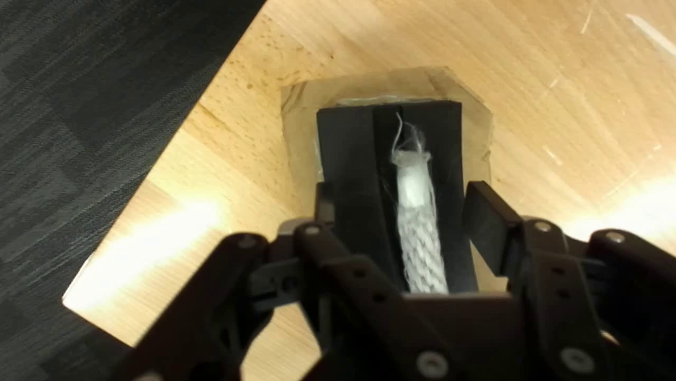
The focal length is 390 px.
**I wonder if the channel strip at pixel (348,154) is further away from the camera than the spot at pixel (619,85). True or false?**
False

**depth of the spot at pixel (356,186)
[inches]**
7.0

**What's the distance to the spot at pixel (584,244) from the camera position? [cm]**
12.5

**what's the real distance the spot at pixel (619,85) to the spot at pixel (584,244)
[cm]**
15.4

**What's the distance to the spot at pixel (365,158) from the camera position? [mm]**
175

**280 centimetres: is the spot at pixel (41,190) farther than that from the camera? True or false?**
False

